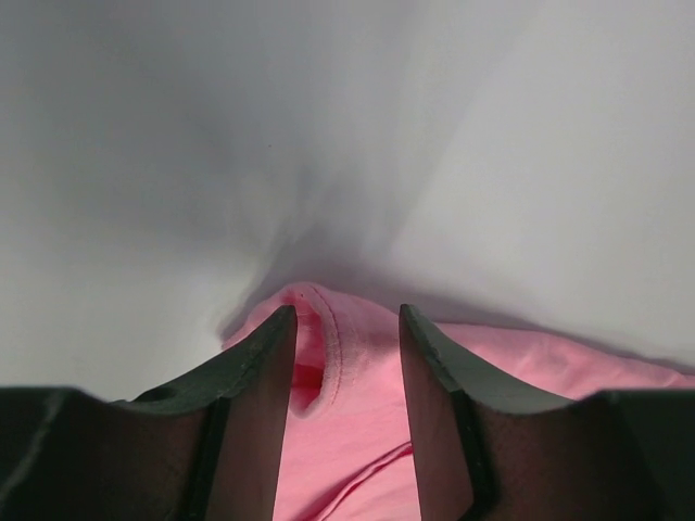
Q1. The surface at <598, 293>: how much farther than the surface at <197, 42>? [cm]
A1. 11.2

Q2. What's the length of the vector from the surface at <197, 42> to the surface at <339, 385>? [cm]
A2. 11.9

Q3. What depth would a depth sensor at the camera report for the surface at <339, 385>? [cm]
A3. 15.7

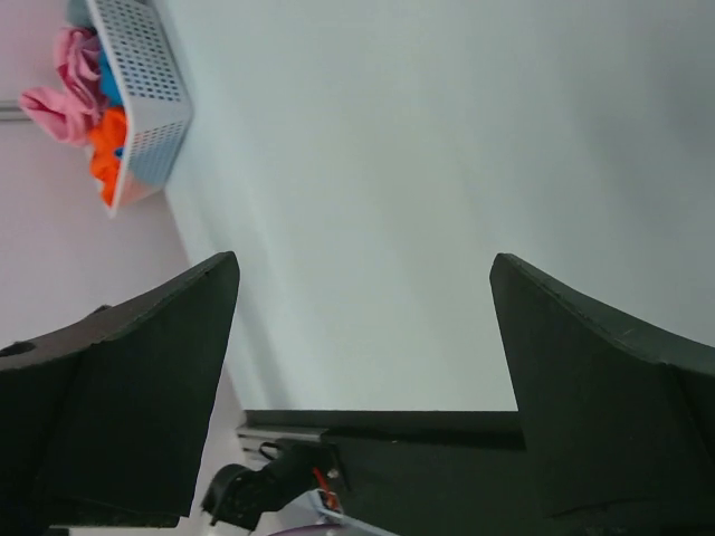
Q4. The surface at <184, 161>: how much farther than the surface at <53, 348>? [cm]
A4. 65.4

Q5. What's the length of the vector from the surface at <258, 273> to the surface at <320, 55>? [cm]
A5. 29.4

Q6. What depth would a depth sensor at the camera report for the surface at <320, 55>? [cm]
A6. 42.4

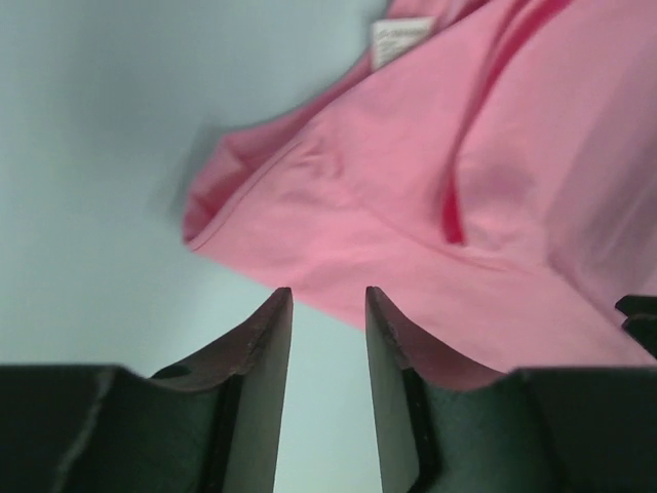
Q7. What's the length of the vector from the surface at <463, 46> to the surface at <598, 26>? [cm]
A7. 10.3

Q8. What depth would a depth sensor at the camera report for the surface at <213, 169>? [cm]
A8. 19.0

